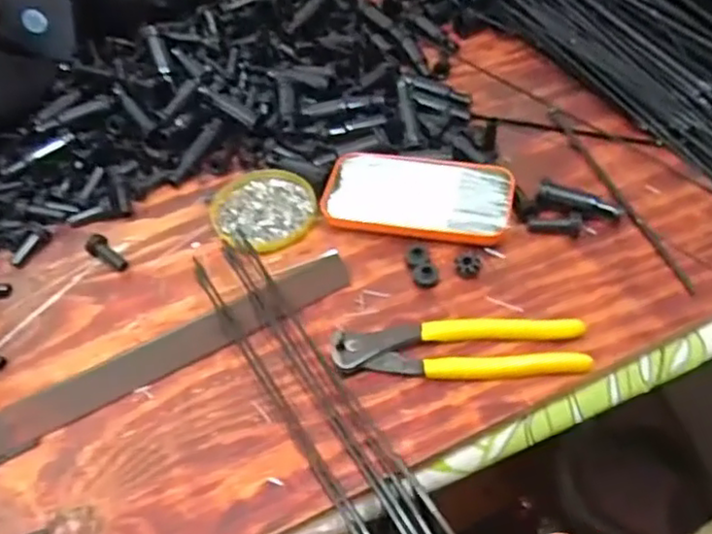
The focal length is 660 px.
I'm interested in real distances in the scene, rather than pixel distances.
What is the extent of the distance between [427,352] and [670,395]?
791mm

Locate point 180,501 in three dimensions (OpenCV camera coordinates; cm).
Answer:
(-10.6, 14.1, 39.7)

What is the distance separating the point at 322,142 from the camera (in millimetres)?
590

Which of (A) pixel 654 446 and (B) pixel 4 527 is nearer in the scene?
(B) pixel 4 527

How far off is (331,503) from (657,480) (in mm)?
893

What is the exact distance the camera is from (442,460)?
0.419 m

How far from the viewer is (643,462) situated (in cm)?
109.9

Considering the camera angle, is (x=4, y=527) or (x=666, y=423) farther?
(x=666, y=423)

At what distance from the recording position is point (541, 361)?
1.408ft

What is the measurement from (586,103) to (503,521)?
78.6 centimetres

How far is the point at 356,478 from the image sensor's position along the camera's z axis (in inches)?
15.60

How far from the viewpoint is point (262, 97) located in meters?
0.622

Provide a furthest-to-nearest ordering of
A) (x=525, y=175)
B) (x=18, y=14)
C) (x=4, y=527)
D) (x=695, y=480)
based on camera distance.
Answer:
(x=695, y=480)
(x=18, y=14)
(x=525, y=175)
(x=4, y=527)

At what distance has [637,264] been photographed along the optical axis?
1.591ft

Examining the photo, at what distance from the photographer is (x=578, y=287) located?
47.0cm

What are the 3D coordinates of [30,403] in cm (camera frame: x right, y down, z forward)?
(-21.5, 9.0, 43.7)

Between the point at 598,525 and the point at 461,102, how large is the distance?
0.823 m

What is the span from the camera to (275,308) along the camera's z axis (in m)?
0.471

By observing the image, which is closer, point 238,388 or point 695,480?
point 238,388

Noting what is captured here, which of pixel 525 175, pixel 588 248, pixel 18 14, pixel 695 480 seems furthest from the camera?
pixel 695 480

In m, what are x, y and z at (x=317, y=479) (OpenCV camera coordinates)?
(-0.023, 0.128, 0.397)

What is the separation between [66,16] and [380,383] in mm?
476

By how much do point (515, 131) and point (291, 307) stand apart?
277 mm
